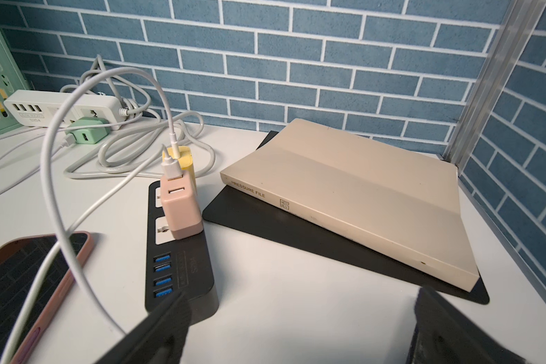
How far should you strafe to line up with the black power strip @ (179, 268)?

About 9.9 centimeters to the left.

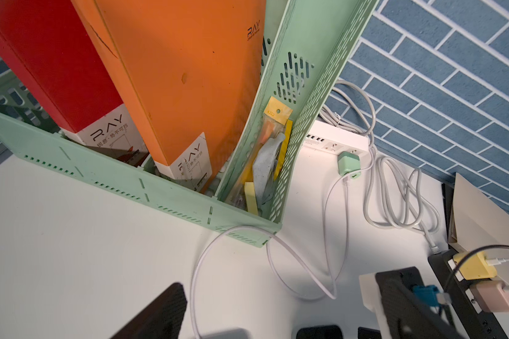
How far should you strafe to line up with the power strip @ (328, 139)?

About 9.0 centimeters to the right.

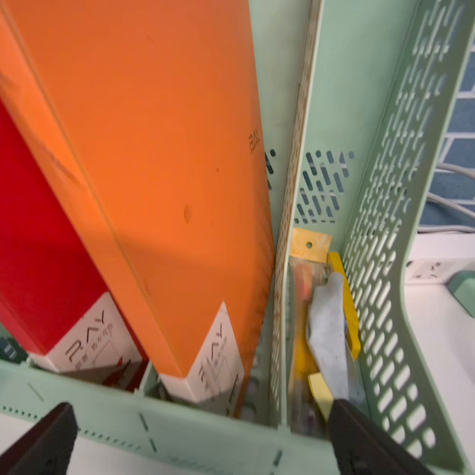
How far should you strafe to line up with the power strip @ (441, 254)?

About 26.0 centimeters to the right.

